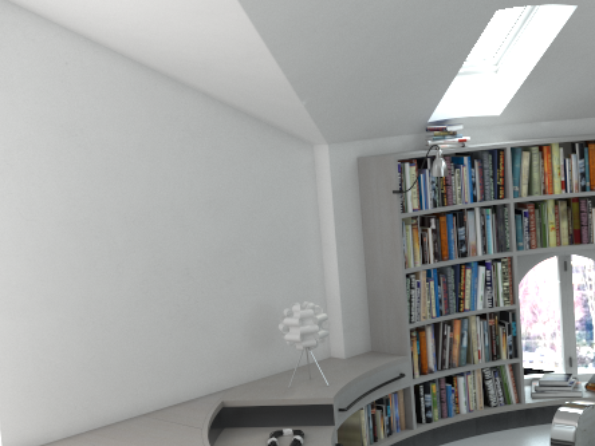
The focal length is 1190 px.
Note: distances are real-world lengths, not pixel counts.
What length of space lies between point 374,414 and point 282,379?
700mm

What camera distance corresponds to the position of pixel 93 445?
6.51 meters

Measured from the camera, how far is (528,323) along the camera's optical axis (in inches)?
982

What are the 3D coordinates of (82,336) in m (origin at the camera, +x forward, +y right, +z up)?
(6.78, -1.24, -0.65)

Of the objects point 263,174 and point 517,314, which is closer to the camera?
point 263,174

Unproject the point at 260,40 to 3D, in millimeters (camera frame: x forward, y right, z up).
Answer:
(6214, -193, 949)

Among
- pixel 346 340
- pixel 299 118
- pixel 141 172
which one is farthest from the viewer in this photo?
pixel 346 340

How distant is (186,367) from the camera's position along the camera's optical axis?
733 cm

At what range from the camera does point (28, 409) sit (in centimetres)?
654

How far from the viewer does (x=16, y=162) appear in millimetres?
6464

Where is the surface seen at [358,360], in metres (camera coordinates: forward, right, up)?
(8.05, 0.41, -0.94)

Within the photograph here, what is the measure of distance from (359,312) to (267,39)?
2.64m

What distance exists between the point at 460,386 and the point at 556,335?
1740 cm

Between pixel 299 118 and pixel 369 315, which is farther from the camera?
pixel 369 315

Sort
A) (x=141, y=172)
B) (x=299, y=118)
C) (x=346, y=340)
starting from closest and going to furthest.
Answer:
(x=141, y=172), (x=299, y=118), (x=346, y=340)

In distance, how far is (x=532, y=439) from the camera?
828 centimetres

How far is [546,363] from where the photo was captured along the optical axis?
2525cm

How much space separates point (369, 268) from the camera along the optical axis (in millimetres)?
8252

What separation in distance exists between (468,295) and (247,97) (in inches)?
89.1

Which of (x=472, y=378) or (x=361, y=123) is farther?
(x=472, y=378)

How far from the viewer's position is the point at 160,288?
717cm

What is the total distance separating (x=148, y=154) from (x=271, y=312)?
4.71ft

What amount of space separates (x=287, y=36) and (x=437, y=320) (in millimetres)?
2759
